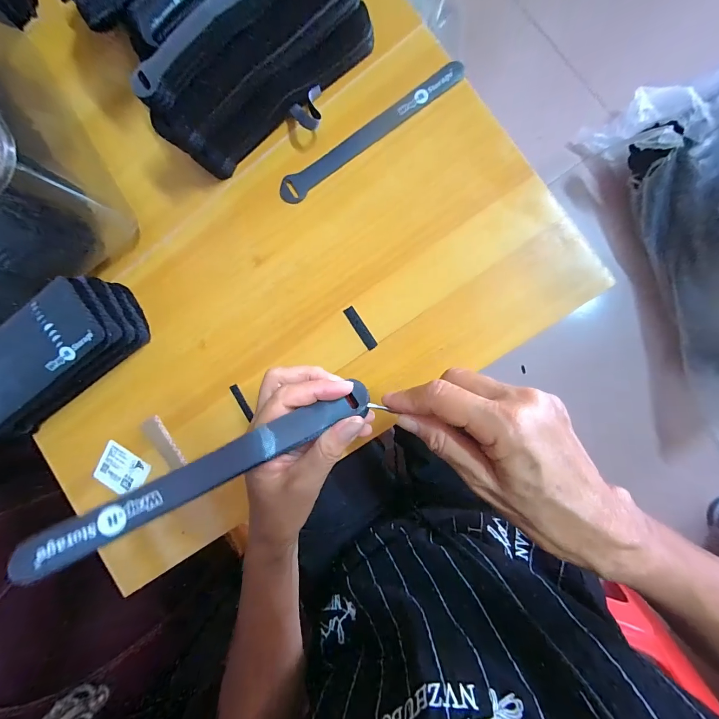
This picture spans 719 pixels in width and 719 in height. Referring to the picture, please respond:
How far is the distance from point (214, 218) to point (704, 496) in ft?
3.54

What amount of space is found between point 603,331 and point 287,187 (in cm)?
78.7

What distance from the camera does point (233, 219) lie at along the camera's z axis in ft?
1.16

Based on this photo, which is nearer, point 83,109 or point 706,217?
point 83,109

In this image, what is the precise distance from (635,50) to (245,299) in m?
1.39

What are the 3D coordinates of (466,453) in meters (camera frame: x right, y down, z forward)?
(0.061, 0.054, 0.191)

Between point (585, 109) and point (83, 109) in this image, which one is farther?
point (585, 109)

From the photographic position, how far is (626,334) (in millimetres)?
747

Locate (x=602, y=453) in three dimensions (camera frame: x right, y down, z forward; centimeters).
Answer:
(60.5, 23.5, 83.5)

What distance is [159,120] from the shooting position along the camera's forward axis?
11.70 inches

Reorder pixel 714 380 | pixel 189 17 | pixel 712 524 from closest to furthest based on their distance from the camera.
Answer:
pixel 189 17 < pixel 714 380 < pixel 712 524

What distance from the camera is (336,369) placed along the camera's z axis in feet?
1.09

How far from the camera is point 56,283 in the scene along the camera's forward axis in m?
0.32

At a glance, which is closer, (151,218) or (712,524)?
(151,218)

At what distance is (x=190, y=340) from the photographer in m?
0.36

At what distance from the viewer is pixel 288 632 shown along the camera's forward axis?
0.27m

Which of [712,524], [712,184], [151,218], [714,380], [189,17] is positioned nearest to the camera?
[189,17]

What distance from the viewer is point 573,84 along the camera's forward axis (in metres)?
0.69

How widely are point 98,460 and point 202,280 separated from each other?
0.24m

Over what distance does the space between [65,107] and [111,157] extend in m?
0.08

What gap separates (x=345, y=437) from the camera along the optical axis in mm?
220

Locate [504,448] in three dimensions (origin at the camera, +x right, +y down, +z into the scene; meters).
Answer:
(0.074, 0.046, 0.170)

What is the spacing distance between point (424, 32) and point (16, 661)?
750 millimetres
